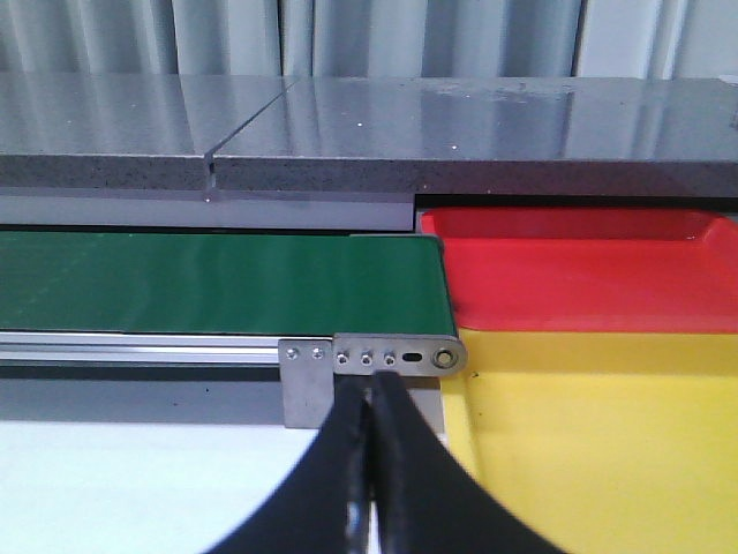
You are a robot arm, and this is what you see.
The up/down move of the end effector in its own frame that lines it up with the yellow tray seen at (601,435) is 156 mm down.
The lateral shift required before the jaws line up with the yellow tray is 143 mm right.
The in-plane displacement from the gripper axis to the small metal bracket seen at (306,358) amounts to 41 mm left and 104 mm down.
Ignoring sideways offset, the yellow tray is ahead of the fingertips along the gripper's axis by 202 mm.
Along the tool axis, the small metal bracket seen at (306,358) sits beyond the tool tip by 206 mm.
